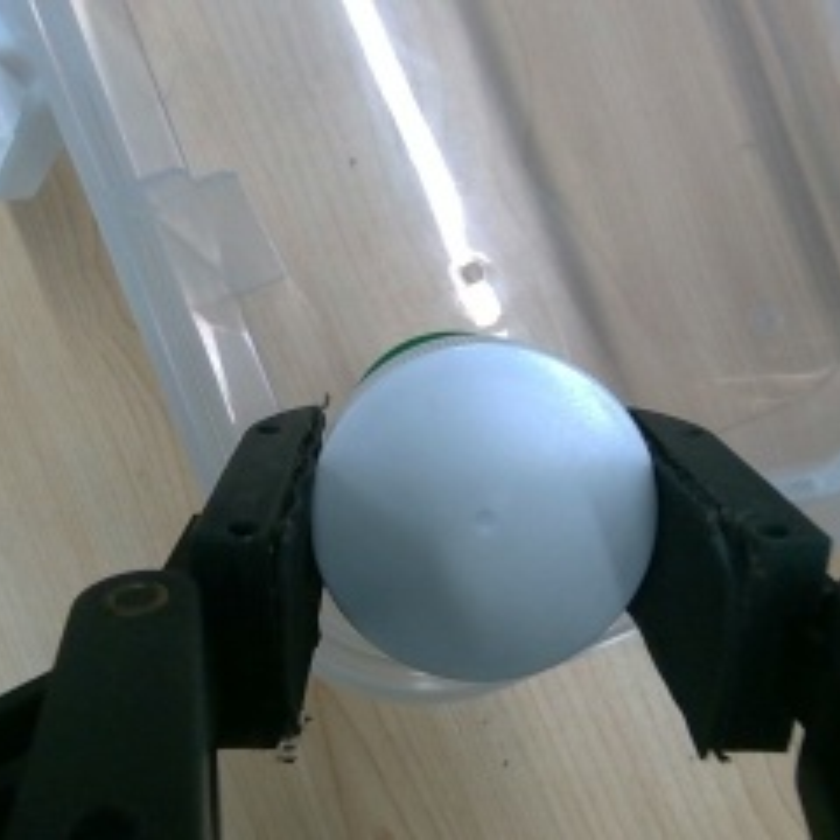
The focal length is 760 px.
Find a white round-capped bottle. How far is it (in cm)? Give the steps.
Location: (481, 509)
Edge pixels: (484, 337), (484, 680)
Apparent span = 680 - 337 = 343 px
Physical span ≈ 3.9 cm
Distance from the camera = focal length · physical span / apparent span = 760 · 3.9 / 343 = 8.6 cm
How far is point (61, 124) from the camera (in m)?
0.13
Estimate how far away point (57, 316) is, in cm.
22.2
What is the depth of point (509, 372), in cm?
8.6
